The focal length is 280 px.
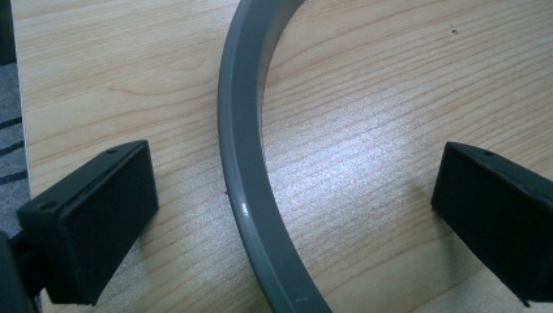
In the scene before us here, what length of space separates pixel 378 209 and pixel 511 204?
0.04m

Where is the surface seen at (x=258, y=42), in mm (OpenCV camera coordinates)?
(-6, -39, 97)

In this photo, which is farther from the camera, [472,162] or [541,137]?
[541,137]

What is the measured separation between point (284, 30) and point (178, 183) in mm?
81

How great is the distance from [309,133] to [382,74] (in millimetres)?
42

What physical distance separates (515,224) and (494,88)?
8.1cm

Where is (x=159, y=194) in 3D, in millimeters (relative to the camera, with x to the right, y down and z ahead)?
(-40, 13, 97)

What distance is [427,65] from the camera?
120 mm

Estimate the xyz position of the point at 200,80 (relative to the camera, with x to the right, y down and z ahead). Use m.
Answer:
(-0.031, -0.031, 0.116)

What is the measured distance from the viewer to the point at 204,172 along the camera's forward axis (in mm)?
100

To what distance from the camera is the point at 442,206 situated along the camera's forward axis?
87 millimetres

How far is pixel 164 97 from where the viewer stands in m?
0.11

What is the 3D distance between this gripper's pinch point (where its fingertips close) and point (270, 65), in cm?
3.6

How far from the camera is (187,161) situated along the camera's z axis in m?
0.10

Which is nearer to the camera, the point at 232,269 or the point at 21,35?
the point at 232,269

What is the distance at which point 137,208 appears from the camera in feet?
0.25

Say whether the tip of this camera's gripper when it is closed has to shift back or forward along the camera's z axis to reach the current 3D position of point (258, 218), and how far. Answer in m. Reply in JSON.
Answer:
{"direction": "back", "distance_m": 0.037}

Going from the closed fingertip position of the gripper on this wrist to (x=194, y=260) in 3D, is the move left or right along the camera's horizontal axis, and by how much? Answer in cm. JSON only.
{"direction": "left", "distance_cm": 3.0}

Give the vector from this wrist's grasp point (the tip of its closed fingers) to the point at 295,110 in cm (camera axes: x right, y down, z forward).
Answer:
(0.3, -1.3, 0.3)

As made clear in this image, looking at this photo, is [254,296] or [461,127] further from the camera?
[461,127]

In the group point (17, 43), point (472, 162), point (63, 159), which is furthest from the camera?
point (17, 43)

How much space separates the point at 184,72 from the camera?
11.7 centimetres

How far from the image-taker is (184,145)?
0.342 feet

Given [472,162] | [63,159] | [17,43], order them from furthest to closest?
[17,43], [63,159], [472,162]

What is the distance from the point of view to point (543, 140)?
107 mm

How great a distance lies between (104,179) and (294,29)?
100 mm

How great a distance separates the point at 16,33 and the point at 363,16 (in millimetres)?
155
